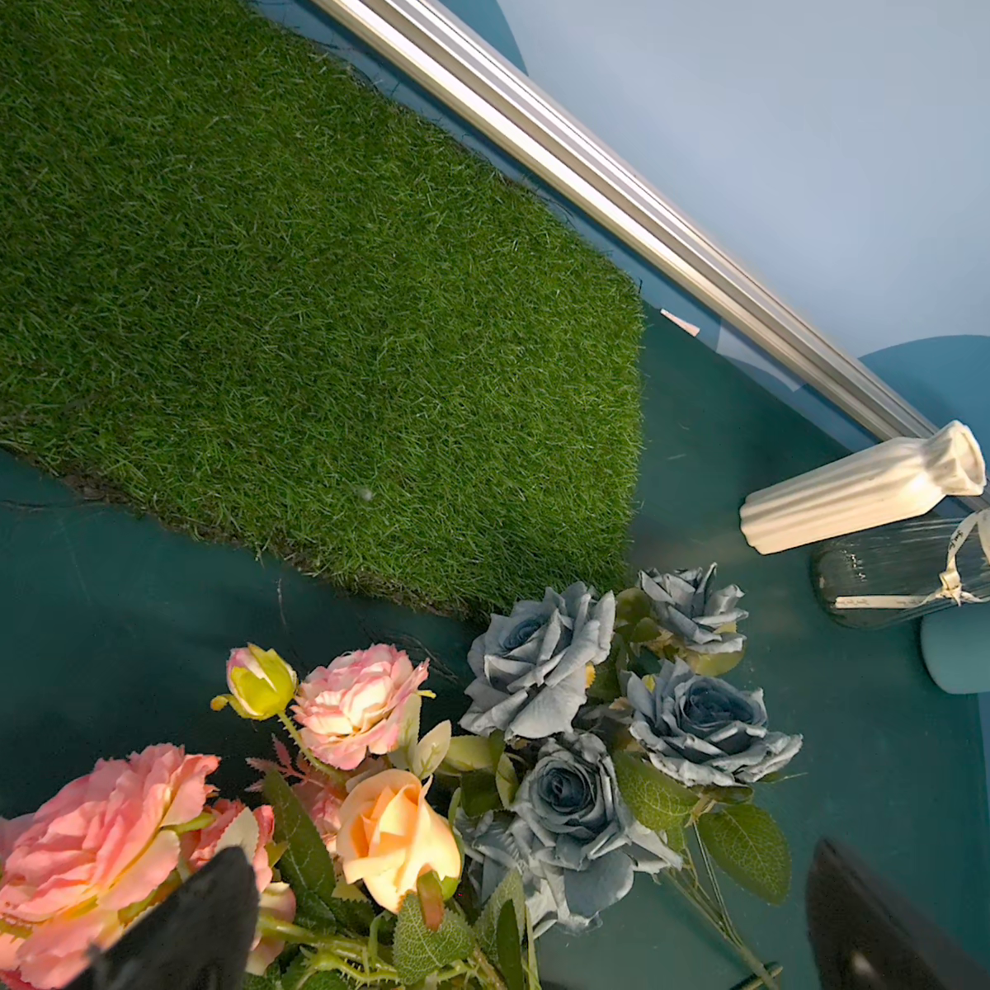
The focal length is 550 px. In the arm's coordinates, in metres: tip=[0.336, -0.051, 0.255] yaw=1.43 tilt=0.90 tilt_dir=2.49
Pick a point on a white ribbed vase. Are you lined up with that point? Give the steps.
White ribbed vase: at (884, 486)
Going straight down, the gripper lands at: (308, 766)
Offset right in the picture ≈ 0.377 m
Offset up in the picture ≈ 0.172 m
Picture right, in the arm's axes = (cos(yaw), sin(yaw)) = (cos(1.43), sin(1.43)) = (0.140, 0.990)
Picture up, in the arm's axes = (-sin(yaw), cos(yaw)) = (-0.990, 0.140)
Move = offset right · picture right + offset up · picture up = 0.377 · (0.140, 0.990) + 0.172 · (-0.990, 0.140) = (-0.117, 0.397) m
New position = tip + move = (0.336, -0.051) + (-0.117, 0.397) = (0.219, 0.346) m
Distance to move = √((-0.117)² + 0.397²) = 0.414 m
Lined up (within 0.02 m)? 0.414 ≥ 0.02, so no
